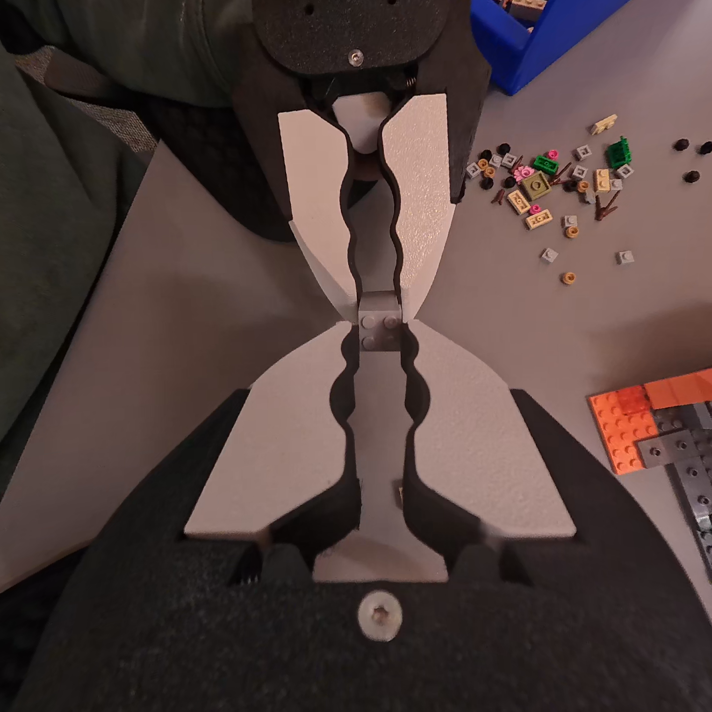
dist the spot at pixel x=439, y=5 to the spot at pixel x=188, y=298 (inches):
9
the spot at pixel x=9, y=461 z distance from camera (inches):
11
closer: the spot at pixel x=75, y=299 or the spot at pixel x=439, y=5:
spot at pixel x=439, y=5
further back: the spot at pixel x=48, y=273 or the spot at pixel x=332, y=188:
spot at pixel x=48, y=273
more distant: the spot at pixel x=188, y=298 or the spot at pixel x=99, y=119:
spot at pixel x=99, y=119
